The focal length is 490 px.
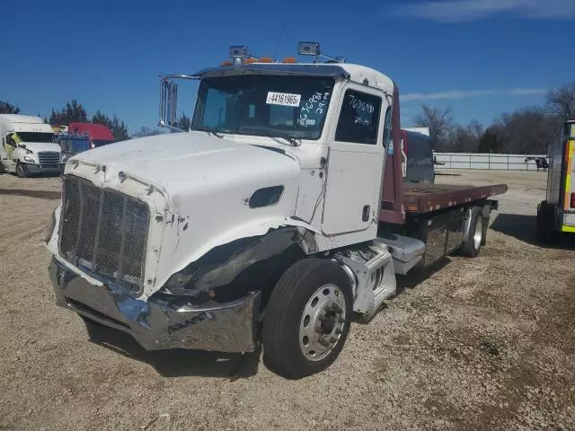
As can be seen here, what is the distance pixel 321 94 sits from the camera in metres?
4.51

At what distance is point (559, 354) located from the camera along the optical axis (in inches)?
188

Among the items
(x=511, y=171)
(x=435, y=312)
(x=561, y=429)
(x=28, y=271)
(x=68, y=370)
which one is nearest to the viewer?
(x=561, y=429)

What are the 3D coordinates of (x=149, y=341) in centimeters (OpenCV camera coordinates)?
(-98, 90, 352)

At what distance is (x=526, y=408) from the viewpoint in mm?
3811

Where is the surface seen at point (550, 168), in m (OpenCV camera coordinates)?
(6.44, -1.16, 12.09)

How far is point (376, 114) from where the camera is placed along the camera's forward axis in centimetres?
509

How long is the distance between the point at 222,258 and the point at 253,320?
52 cm

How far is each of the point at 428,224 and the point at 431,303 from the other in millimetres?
1050

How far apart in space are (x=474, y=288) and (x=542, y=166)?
143 feet

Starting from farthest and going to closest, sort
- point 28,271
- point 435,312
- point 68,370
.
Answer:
point 28,271
point 435,312
point 68,370

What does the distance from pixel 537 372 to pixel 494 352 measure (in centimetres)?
46

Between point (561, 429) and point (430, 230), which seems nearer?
point (561, 429)

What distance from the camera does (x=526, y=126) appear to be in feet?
246

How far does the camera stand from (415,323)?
5.51 m

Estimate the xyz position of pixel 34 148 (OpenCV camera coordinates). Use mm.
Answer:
(-12259, -3244, 23922)

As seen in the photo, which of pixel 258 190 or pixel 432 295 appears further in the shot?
pixel 432 295

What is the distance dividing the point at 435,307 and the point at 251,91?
3.46 m

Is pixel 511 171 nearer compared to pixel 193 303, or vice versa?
pixel 193 303

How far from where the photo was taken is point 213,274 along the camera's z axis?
351 cm

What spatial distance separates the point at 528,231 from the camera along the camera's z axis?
12.3 metres

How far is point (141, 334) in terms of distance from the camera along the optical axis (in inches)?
139

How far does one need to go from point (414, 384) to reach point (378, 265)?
1.38 m
